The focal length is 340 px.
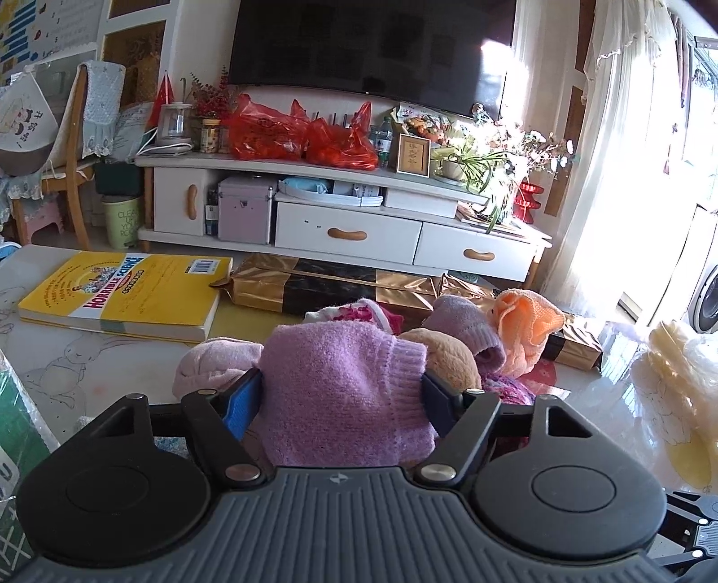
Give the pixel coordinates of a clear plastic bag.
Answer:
(682, 372)

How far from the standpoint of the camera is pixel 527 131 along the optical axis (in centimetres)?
130.2

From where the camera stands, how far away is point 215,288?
0.336 metres

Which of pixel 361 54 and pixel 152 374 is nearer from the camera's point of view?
pixel 152 374

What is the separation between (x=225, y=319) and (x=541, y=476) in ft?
0.995

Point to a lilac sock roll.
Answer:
[332,354]

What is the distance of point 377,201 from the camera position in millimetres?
1263

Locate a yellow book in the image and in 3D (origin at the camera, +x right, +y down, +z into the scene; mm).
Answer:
(130, 292), at (-225, -3, 305)

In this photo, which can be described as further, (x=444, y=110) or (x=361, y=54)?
(x=444, y=110)

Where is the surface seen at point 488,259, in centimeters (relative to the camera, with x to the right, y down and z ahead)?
(61.4, -14.8, 130.3)

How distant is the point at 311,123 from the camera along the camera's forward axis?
3.719 feet

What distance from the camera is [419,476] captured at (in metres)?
0.060

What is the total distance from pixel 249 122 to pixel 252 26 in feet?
1.698

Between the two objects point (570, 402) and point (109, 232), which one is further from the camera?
point (109, 232)

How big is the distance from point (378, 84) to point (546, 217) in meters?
1.055

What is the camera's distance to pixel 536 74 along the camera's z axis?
1156 millimetres

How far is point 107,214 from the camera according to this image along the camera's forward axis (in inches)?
49.42

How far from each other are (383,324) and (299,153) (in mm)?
1090

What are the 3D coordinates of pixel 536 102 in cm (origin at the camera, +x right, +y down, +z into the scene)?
(95.6, -95.0, 123.0)

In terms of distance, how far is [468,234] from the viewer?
1.263 m
